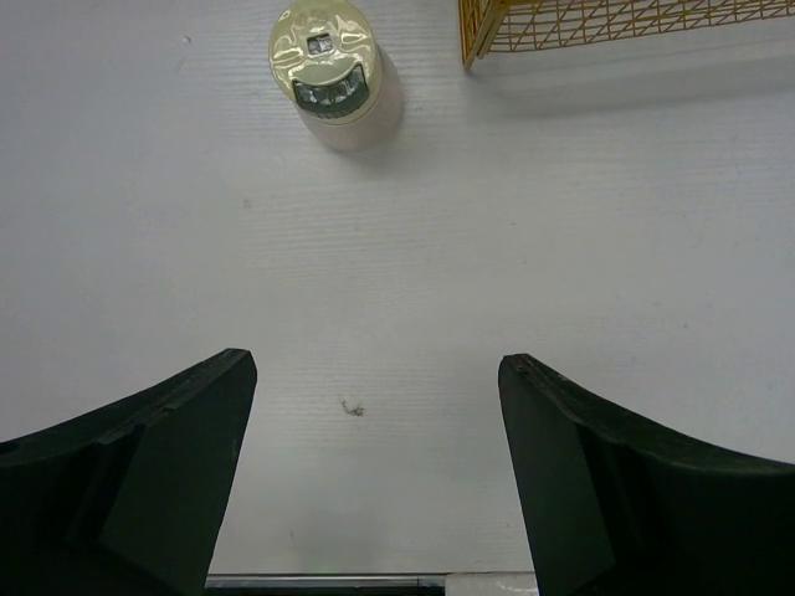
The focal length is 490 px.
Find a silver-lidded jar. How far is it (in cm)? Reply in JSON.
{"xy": [329, 65], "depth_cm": 20.4}
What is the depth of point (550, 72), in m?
0.298
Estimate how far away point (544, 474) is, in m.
0.107
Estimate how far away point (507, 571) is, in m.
0.374
